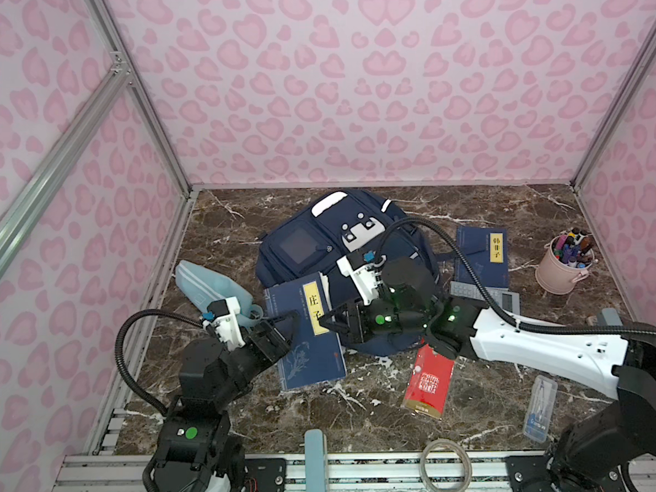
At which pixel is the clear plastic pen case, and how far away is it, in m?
(539, 415), 0.807 m
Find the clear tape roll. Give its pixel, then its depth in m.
(469, 468), 0.742 m
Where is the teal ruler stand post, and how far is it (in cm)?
(316, 442), 74.0 cm
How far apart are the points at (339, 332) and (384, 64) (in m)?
0.636
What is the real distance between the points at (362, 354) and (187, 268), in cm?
46.1
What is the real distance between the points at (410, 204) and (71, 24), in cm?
87.5
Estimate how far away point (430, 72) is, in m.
0.997
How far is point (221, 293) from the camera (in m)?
0.952
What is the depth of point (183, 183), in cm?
123.8
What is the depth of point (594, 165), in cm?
118.5
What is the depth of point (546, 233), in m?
1.117
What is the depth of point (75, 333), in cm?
81.8
